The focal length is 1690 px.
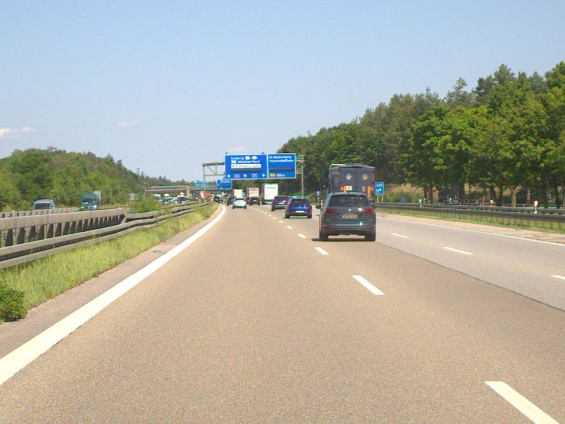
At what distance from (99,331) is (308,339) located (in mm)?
2294

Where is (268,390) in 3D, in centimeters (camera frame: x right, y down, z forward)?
(-10, 133, 1266)

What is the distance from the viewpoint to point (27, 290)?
20.7 metres

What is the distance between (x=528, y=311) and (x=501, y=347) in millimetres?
4821

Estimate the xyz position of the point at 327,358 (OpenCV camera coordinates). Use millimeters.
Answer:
(407, 1311, 15270)

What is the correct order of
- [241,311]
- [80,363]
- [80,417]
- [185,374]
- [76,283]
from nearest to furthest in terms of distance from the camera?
[80,417] < [185,374] < [80,363] < [241,311] < [76,283]

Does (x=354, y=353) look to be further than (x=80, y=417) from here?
Yes

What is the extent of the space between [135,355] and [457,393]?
12.4 ft

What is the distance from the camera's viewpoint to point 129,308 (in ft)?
69.9

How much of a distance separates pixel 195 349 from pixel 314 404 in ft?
13.4

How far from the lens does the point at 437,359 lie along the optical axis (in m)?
15.2

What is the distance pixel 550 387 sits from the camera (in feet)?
42.5

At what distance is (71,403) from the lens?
38.8 ft

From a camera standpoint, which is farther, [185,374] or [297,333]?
[297,333]

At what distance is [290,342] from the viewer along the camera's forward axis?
1684 cm

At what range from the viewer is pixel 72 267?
26.2m

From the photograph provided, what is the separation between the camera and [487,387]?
1298 centimetres

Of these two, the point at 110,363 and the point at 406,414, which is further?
the point at 110,363

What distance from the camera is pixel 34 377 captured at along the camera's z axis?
1348cm

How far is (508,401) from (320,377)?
2009mm

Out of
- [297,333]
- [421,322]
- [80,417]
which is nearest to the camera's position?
[80,417]

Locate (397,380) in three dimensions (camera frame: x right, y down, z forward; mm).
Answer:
(915, 1331, 13443)

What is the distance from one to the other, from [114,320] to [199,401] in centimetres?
759
